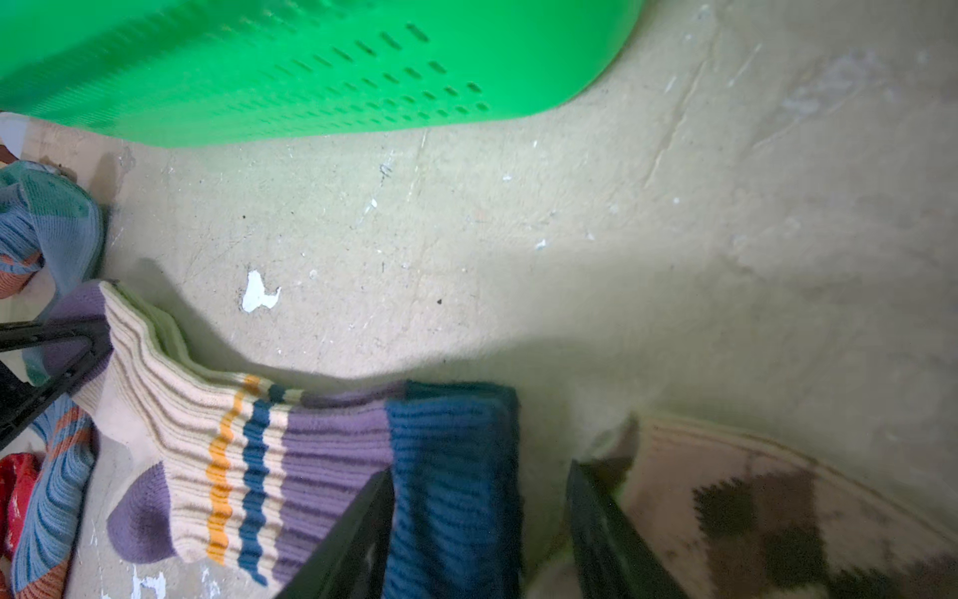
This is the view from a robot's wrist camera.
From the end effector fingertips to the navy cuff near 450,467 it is 1 cm.
